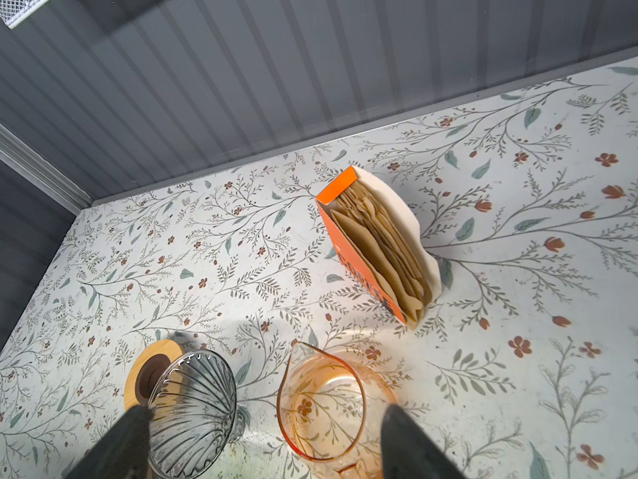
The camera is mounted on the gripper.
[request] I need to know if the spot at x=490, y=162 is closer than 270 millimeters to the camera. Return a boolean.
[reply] false
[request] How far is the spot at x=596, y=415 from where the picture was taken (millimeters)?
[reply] 288 millimeters
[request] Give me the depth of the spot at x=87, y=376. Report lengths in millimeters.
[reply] 478 millimeters
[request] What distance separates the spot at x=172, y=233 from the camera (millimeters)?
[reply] 591 millimeters
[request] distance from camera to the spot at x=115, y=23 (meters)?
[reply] 0.465 meters
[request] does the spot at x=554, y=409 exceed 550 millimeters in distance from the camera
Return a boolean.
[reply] false
